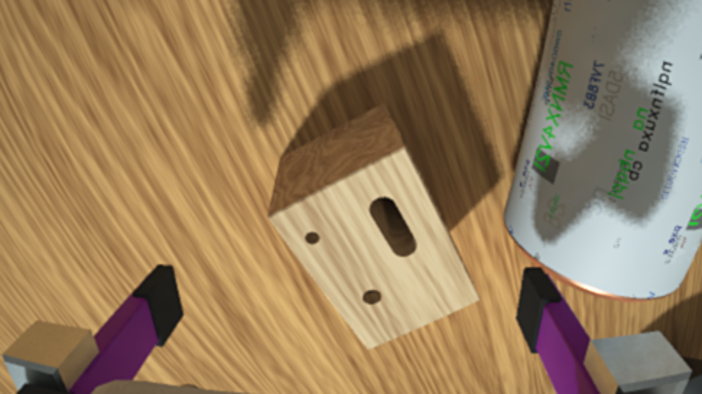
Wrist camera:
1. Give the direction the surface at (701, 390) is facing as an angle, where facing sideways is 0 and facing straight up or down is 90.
Around 33°.
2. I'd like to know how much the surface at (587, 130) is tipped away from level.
Around 62°.
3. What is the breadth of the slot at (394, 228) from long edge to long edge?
Around 0.008 m.
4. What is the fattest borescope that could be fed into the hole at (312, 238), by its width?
Around 0.004 m.
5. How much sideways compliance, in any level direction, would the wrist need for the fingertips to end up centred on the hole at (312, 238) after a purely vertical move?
Around 0.010 m.
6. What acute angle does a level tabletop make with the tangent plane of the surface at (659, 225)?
Around 15°.
